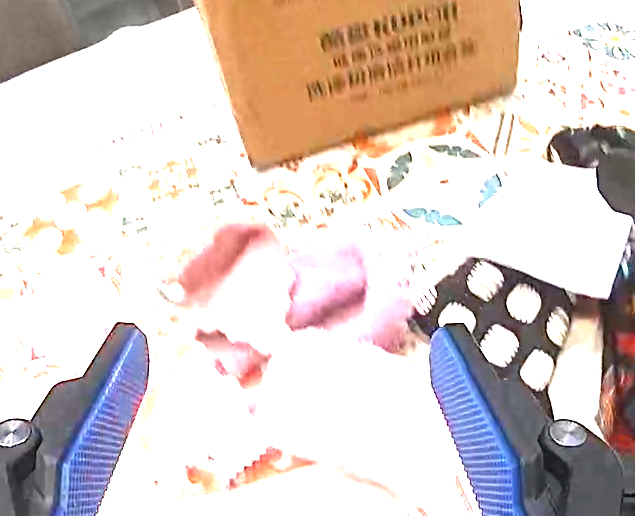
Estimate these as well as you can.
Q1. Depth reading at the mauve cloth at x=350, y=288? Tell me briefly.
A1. Around 28.0 centimetres.

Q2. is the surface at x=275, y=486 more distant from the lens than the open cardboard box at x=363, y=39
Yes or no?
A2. no

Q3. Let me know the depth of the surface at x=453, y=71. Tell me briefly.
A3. Close to 36.2 centimetres.

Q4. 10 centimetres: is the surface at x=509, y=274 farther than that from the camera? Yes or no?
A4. yes

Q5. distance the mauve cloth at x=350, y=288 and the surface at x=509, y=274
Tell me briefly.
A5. Best guess: 8.5 centimetres.

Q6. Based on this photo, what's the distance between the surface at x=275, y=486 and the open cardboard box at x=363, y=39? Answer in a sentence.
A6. It comes to 27.5 centimetres.

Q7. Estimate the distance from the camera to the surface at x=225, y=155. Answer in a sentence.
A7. Its depth is about 40.5 centimetres.

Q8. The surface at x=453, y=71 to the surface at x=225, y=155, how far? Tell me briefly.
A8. 19.1 centimetres

